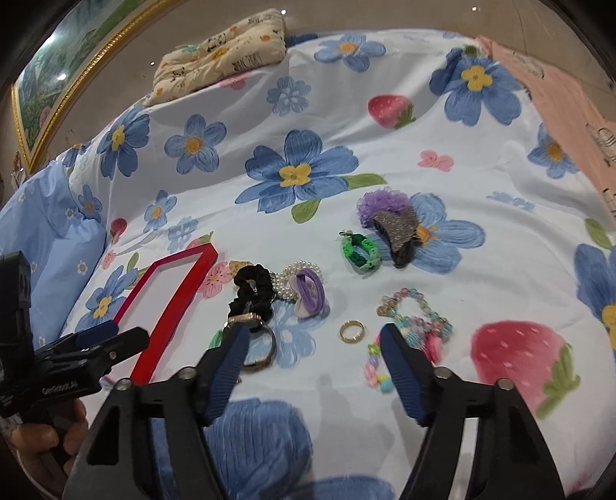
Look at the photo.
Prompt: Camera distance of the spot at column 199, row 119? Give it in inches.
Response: The camera is 19.2 in from the spot at column 199, row 119.

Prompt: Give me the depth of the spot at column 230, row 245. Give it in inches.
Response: It's about 16.2 in away.

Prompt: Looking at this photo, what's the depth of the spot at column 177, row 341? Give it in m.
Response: 0.279 m from the camera.

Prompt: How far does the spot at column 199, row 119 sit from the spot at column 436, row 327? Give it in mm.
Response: About 669 mm, straight-line.

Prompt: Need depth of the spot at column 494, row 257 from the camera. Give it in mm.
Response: Approximately 220 mm.

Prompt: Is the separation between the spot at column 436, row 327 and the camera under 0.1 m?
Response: No

